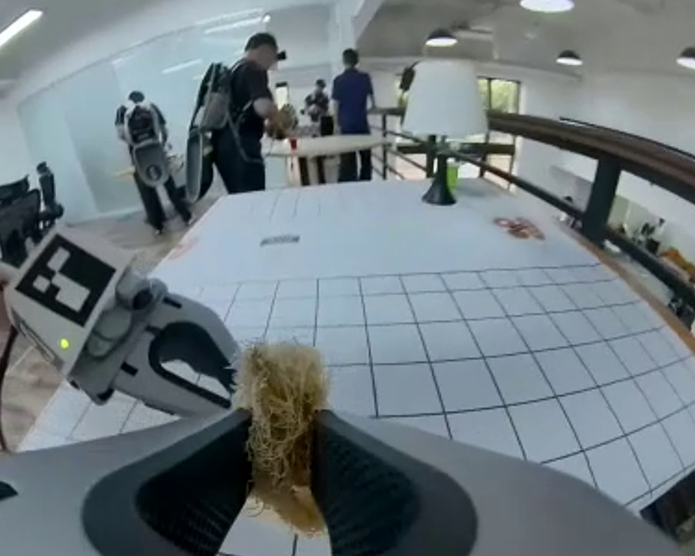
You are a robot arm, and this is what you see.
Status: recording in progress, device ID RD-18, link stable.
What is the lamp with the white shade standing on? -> The lamp is standing on the white table with the grid lines.
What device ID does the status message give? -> The device ID is RD-18.
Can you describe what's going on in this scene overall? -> A gripper is holding a tan, fibrous object above a white table marked with a grid of dark lines, and another gripper with a black-and-white square marker is at the left. A lamp with a white shade stands toward the far end of the table. Several people are standing in the bright room behind it, some of them wearing packs on their backs.
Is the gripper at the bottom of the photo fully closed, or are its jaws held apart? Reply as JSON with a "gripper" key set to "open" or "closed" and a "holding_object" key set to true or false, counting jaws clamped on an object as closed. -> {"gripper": "closed", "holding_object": true}
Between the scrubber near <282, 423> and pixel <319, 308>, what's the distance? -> About 0.314 m.
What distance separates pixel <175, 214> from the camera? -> About 3.248 m from the camera.
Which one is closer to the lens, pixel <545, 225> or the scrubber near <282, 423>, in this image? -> Should be the scrubber near <282, 423>.
